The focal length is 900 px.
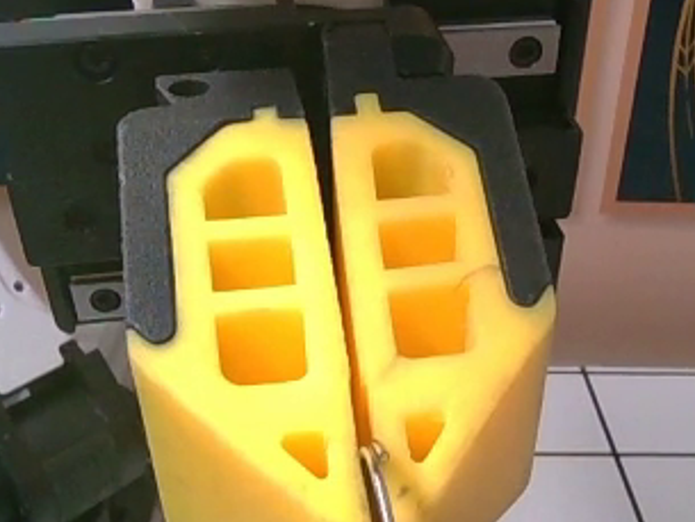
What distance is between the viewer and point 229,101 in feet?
0.42

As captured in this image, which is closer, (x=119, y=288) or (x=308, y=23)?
(x=308, y=23)

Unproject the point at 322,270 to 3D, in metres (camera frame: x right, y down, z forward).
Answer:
(-0.003, 0.001, 0.112)

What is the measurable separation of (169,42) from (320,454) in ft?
0.23

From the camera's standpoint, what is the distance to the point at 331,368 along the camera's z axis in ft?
0.34

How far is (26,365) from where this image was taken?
1.393 feet

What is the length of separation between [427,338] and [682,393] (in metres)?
0.62

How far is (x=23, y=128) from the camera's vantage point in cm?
14.4

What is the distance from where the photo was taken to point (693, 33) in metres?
0.67

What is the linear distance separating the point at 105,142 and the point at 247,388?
63 mm

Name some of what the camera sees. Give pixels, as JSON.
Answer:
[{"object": "keyring", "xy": [383, 509]}]

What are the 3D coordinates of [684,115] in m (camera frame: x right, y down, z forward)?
(0.263, -0.113, 0.695)

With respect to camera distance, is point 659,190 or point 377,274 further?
point 659,190

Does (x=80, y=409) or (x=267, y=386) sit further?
(x=80, y=409)

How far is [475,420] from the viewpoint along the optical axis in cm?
10.3

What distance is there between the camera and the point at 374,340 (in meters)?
0.11

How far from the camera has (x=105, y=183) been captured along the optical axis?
0.15 metres

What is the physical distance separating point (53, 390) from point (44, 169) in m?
0.30
